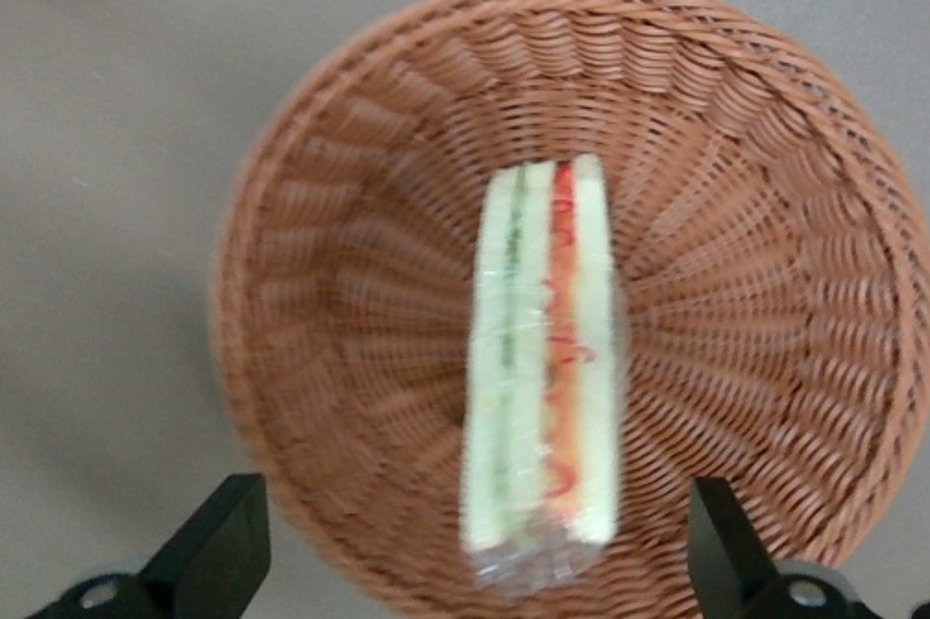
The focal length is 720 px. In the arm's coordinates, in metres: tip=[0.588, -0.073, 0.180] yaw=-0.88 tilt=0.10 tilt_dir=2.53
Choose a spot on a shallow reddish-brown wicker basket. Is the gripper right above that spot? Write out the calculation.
Shallow reddish-brown wicker basket: pixel (777, 261)
Where the gripper would land: (523, 361)
Offset right in the picture: about 0.103 m
Offset up in the picture: about 0.018 m
Picture right, in the arm's axes = (cos(yaw), sin(yaw)) = (cos(-0.88), sin(-0.88)) = (0.637, -0.771)
Picture up, in the arm's axes = (-sin(yaw), cos(yaw)) = (0.771, 0.637)
Move = offset right * picture right + offset up * picture up = 0.103 * (0.637, -0.771) + 0.018 * (0.771, 0.637) = (0.079, -0.068) m
Target = tip + move = (0.588, -0.073) + (0.079, -0.068) = (0.667, -0.141) m
Length of the move = sqrt(0.079^2 + (-0.068)^2) = 0.104 m
Lined up (within 0.02 m)? 0.104 >= 0.02, so no
